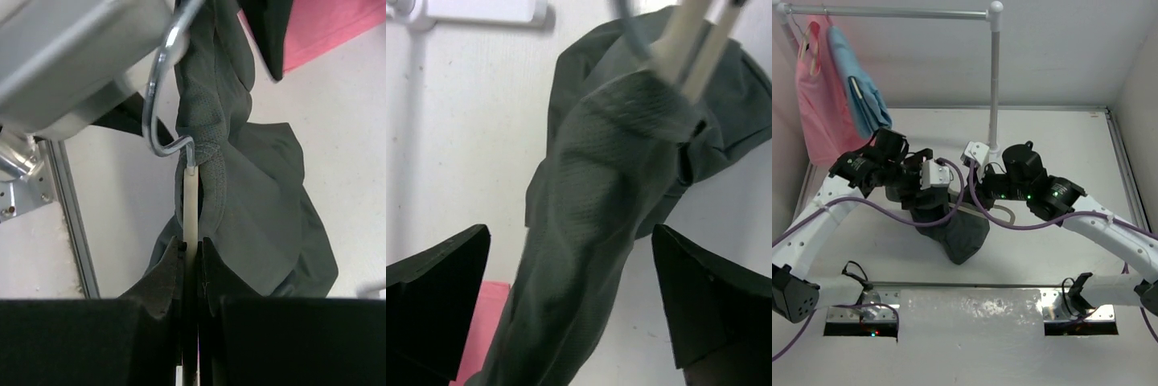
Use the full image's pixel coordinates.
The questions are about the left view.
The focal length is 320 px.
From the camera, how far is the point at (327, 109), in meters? Approx. 0.454 meters.
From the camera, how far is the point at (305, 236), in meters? Approx. 0.385 meters.
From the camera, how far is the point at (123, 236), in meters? Approx. 0.425 meters.
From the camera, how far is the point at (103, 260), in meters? Approx. 0.418 meters.
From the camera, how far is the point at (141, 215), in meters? Approx. 0.432 meters.
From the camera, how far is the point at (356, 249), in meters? Approx. 0.390 meters.
